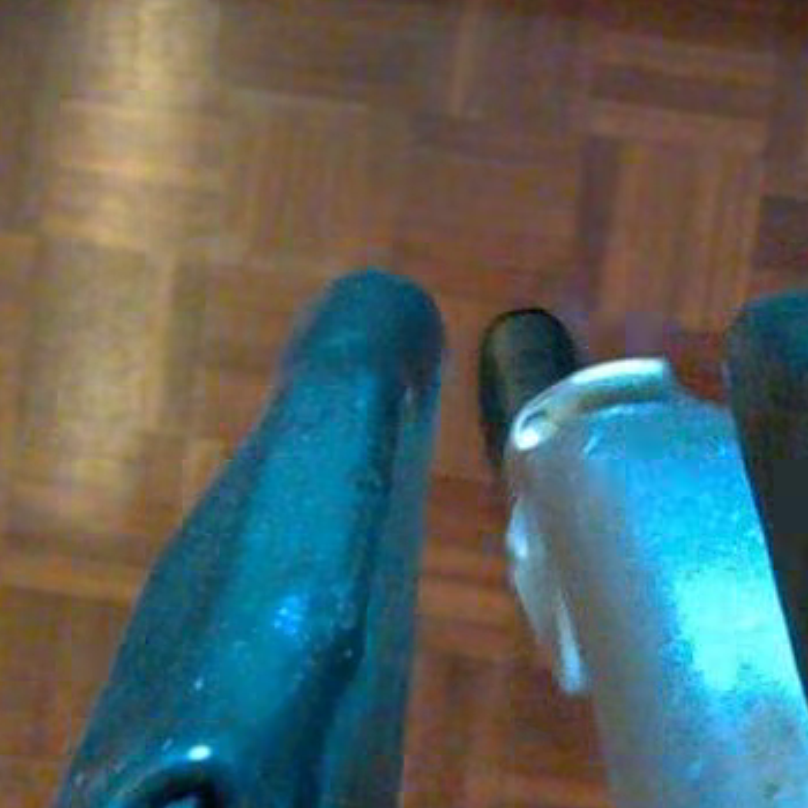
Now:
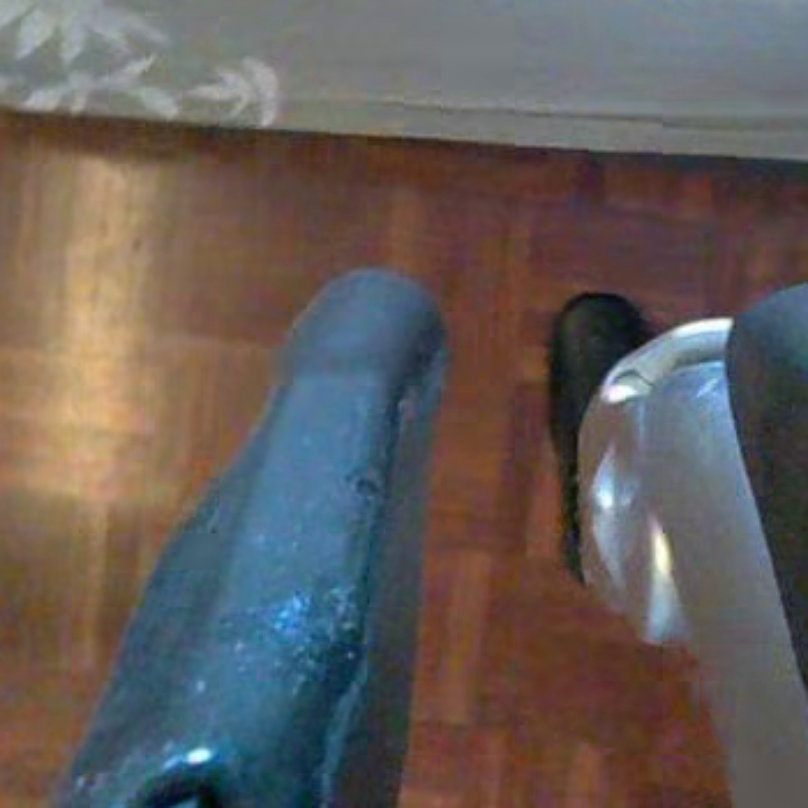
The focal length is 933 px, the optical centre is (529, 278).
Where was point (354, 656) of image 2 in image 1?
on the gripper
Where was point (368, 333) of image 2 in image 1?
on the gripper
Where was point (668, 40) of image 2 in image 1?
out of view
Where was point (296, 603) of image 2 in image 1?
on the gripper
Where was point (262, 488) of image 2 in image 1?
on the gripper
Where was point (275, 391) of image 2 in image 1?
on the gripper
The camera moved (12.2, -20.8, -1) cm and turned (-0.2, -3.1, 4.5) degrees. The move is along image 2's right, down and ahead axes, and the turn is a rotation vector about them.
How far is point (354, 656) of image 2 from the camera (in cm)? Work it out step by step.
In image 1: it moves with the camera, so can't triangulate
Estimated depth ≈ 5.6 cm
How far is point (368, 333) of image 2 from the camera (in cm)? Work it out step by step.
In image 1: it moves with the camera, so can't triangulate
Estimated depth ≈ 8.1 cm
